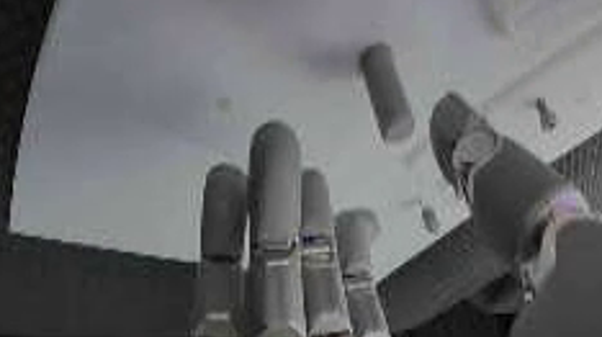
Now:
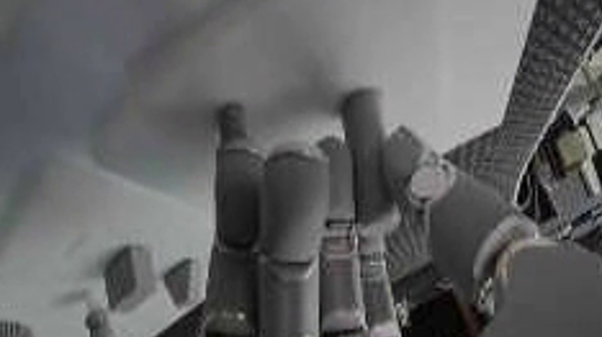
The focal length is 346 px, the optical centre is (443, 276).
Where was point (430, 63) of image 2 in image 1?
out of view
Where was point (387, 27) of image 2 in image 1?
[595, 63]
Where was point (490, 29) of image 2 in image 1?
out of view
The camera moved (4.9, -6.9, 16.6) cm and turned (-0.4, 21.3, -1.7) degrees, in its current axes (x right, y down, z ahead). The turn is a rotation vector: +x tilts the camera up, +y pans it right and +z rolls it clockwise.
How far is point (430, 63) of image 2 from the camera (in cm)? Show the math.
Match in image 1: out of view, so can't triangulate
Estimated depth ~ 13.8 cm
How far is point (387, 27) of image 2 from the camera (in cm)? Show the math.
Match in image 1: (595, 63)
Lens distortion: too large to triangulate
Estimated depth ~ 10.7 cm
